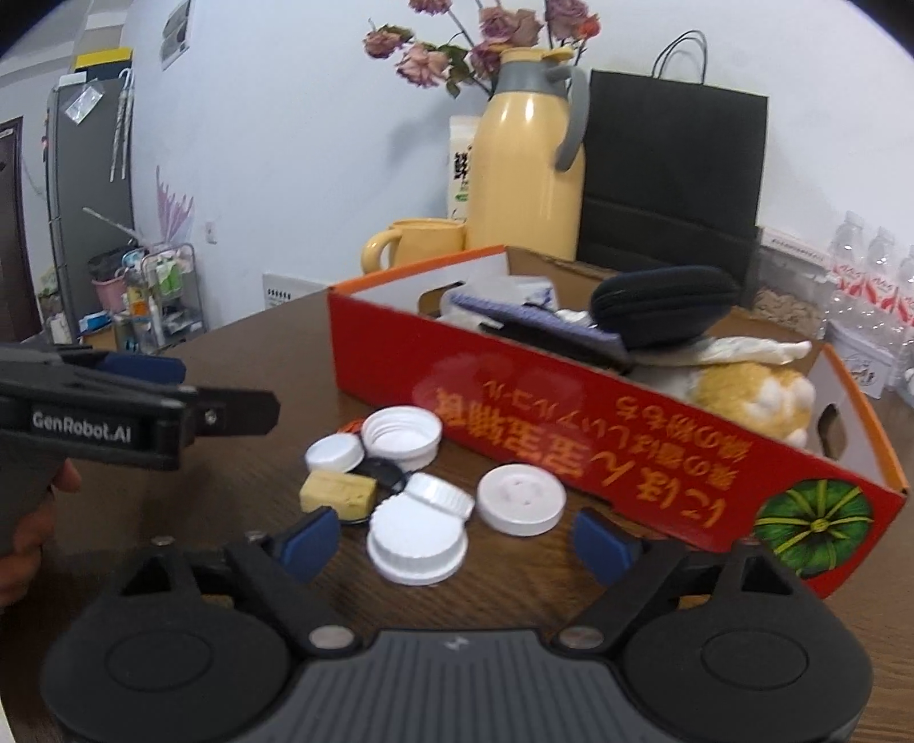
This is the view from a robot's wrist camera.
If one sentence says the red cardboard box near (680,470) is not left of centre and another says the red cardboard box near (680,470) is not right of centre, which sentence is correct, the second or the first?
the first
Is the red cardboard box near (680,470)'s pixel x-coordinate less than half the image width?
no
